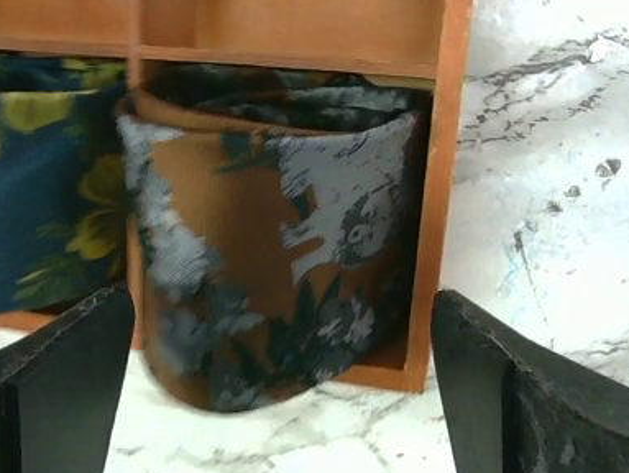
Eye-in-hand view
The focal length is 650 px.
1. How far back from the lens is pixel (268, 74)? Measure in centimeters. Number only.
17.1
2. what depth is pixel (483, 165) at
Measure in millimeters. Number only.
211
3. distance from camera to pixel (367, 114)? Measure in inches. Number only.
6.4
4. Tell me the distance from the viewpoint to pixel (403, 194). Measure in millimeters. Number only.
168
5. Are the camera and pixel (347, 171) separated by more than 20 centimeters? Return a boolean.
False
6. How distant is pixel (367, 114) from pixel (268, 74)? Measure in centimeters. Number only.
2.9
